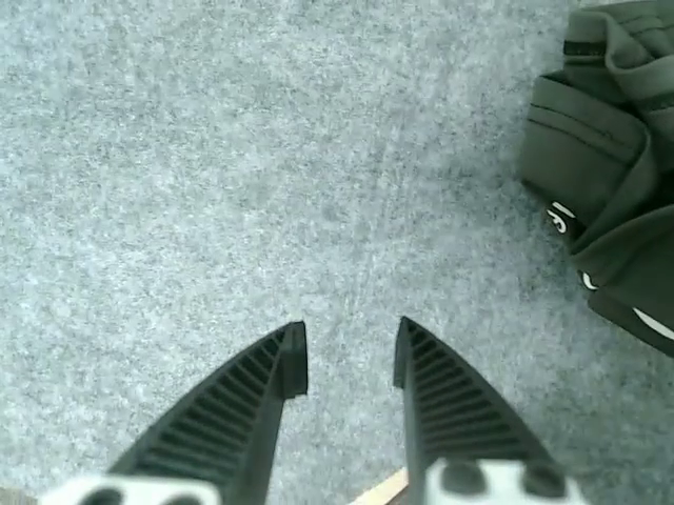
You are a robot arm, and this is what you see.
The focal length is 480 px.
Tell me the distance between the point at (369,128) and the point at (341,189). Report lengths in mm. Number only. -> 26
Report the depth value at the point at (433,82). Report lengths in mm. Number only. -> 182
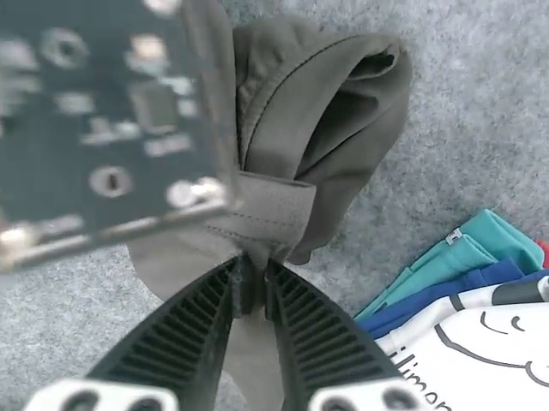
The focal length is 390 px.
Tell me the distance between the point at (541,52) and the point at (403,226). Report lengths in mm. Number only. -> 133
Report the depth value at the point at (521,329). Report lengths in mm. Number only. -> 182
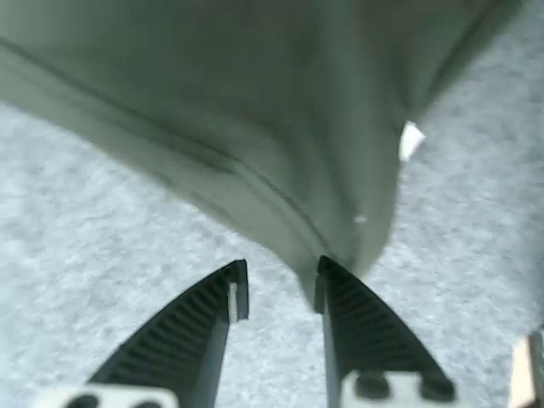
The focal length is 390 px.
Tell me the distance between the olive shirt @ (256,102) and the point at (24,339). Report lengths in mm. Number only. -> 173
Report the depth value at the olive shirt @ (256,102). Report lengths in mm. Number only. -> 140
